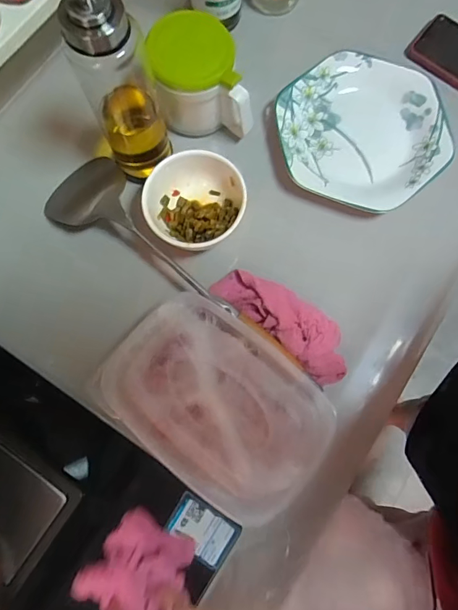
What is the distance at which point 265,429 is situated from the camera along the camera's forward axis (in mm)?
402

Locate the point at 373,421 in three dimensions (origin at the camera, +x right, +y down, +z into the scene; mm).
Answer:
(154, 124, 459)

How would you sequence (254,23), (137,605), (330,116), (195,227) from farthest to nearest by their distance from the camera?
1. (254,23)
2. (330,116)
3. (195,227)
4. (137,605)

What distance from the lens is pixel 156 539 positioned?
1.363 ft

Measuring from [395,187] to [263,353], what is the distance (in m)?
0.257

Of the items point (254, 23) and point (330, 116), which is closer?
point (330, 116)

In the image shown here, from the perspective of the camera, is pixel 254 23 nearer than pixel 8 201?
No

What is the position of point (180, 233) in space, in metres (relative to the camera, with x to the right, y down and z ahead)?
(-0.055, -0.080, 0.490)

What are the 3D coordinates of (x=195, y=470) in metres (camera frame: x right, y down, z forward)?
(-0.031, 0.156, 0.410)

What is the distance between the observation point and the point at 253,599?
1.363 feet

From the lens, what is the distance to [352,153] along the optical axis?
525mm

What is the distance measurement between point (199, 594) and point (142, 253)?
353 mm

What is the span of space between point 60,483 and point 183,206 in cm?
32.7

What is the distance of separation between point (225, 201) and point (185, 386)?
0.729 feet

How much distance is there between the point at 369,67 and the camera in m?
0.544

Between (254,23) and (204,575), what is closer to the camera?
(204,575)

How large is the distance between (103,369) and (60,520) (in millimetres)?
153

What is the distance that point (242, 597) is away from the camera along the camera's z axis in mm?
415

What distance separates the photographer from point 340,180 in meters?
0.513

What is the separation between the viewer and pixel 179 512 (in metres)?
0.436

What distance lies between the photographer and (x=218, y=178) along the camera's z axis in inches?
19.72

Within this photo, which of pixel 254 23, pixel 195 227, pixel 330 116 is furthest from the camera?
pixel 254 23

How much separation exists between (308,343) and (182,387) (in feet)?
0.460
